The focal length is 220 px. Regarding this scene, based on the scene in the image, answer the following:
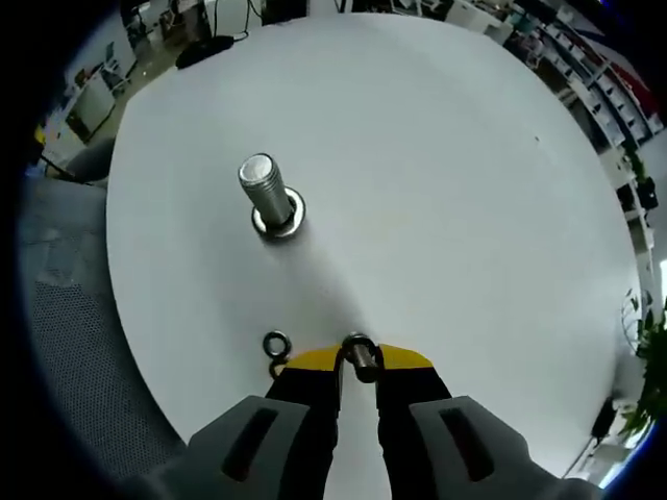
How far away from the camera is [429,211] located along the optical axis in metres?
0.17

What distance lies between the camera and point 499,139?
21.3cm

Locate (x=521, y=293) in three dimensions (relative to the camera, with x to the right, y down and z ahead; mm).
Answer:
(169, 42, 163)

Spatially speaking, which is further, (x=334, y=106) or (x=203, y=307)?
(x=334, y=106)

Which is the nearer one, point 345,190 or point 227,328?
point 227,328

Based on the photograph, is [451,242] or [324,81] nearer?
[451,242]

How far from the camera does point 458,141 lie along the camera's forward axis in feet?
0.64

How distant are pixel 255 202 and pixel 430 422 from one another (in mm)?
121

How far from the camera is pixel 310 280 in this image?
5.73 inches

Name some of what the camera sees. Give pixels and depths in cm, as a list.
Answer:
- small washer [359,351]: 11.4 cm
- stud [265,191]: 9.6 cm

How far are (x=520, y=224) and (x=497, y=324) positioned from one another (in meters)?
0.11

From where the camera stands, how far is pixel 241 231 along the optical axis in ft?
0.48

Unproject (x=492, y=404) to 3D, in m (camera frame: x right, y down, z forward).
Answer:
(0.134, 0.143, 0.134)

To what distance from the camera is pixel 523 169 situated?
206 mm

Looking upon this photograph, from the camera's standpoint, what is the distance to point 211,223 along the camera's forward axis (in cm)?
14.6

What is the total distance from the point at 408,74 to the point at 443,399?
1.111 feet

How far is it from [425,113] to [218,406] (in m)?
0.34

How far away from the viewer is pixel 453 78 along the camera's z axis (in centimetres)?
23.9
